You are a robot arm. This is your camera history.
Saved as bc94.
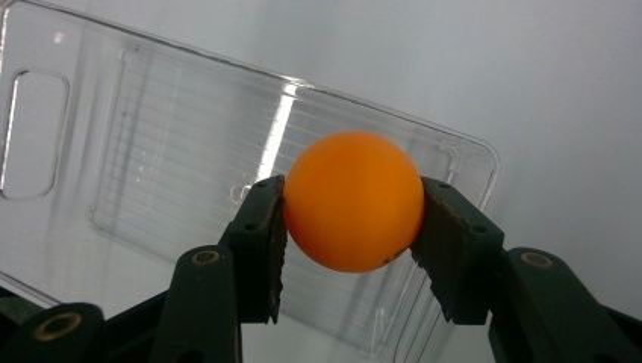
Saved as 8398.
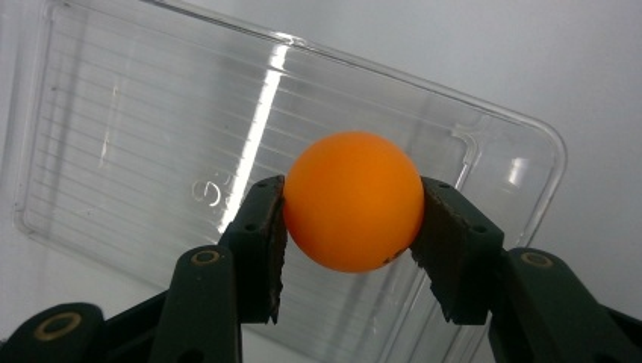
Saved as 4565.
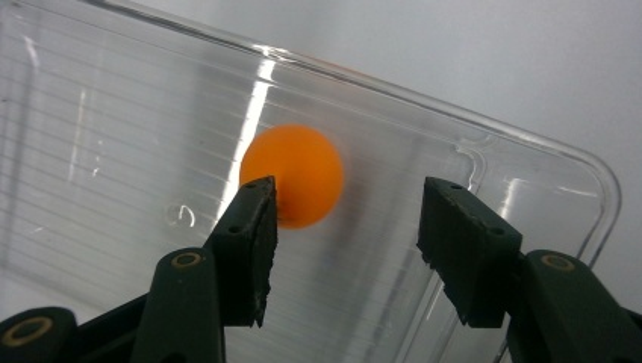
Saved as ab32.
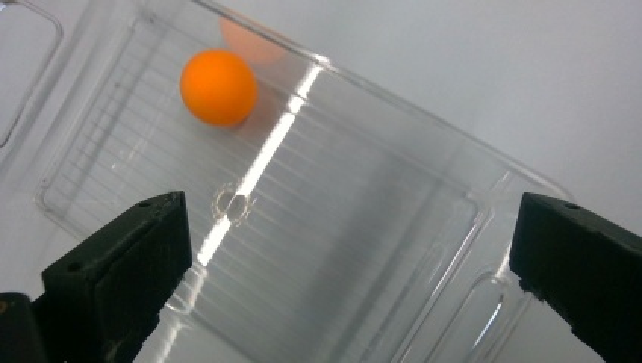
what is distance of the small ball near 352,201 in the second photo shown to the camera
7.4 cm.
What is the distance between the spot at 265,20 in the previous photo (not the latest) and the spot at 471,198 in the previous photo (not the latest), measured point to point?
12.1 cm.
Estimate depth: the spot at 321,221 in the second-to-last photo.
16.0 cm.
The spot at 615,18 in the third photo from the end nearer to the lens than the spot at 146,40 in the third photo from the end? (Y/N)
Y.
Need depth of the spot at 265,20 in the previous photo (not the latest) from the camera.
15.1 cm.
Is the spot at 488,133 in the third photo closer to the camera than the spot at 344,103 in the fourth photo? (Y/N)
Y.
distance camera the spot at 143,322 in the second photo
6.0 cm.
